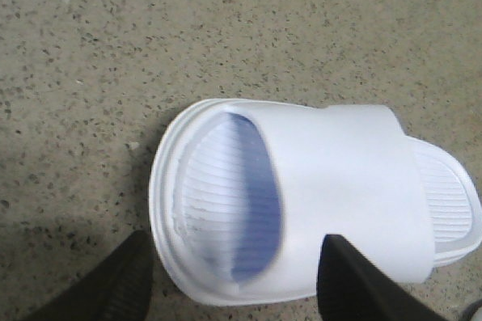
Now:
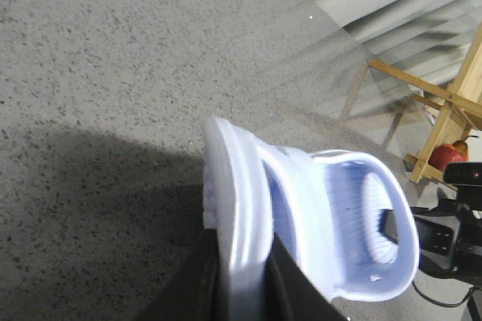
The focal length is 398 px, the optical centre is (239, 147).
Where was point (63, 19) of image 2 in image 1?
[271, 3]
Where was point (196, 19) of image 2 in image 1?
[390, 8]
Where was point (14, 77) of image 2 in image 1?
[232, 45]
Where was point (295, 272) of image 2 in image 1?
on the gripper
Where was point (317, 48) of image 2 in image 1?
out of view
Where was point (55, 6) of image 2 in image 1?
out of view
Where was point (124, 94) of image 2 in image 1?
[317, 70]
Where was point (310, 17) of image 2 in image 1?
out of view
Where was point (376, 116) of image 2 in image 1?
out of view
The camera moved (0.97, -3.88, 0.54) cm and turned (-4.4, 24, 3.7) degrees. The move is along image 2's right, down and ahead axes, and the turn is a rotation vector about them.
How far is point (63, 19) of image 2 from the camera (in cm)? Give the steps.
In image 1: (271, 3)
Lens distortion: small
Without the rotation = (271, 3) rotated by (4.4, -24, -3.7) degrees = (85, -40)
Disparity in y = -40 - 19 = -59 px
Pixels from centre = -40 - 147 = -187 px
Depth = (focal length * move down - pixels from centre * move ahead) / disparity = (398 * (-3.88) - (-187) * 0.54) / (-59) = (-1544.24 - (-100.98)) / (-59) = -1443.26 / (-59) = 24.5 cm
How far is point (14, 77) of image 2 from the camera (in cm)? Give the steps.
In image 1: (232, 45)
Lens distortion: small
Without the rotation = (232, 45) rotated by (4.4, -24, -3.7) degrees = (42, 5)
Disparity in y = 5 - 77 = -72 px
Pixels from centre = 5 - 147 = -142 px
Depth = (focal length * move down - pixels from centre * move ahead) / disparity = (398 * (-3.88) - (-142) * 0.54) / (-72) = (-1544.24 - (-76.68)) / (-72) = -1467.56 / (-72) = 20.4 cm
